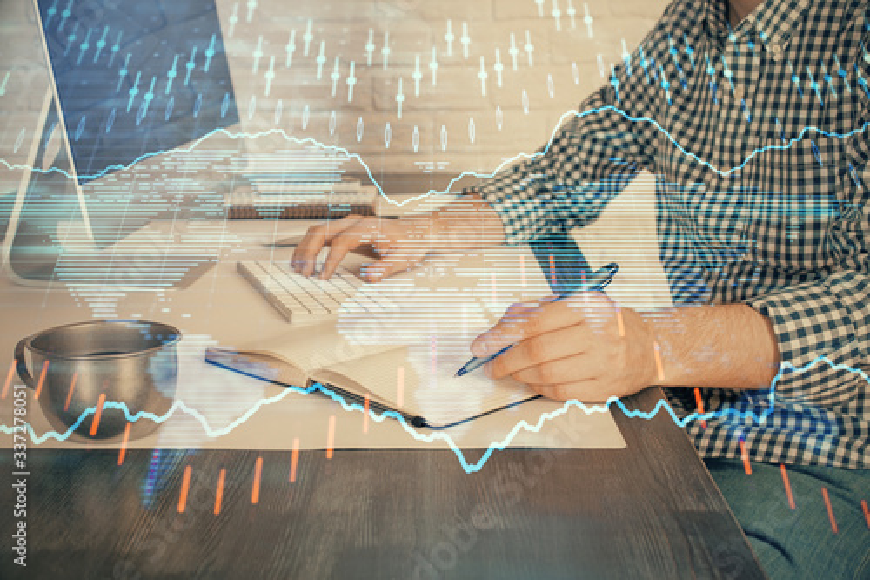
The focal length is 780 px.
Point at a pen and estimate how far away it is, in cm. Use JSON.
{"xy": [583, 288], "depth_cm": 57.0}
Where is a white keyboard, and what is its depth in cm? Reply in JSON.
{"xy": [300, 290], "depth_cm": 59.6}
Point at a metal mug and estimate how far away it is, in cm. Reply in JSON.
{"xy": [101, 373], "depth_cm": 41.2}
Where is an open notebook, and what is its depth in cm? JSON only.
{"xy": [376, 375], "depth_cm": 48.0}
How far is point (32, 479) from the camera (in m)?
0.41
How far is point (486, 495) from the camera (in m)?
0.41
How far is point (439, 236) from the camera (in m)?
0.72
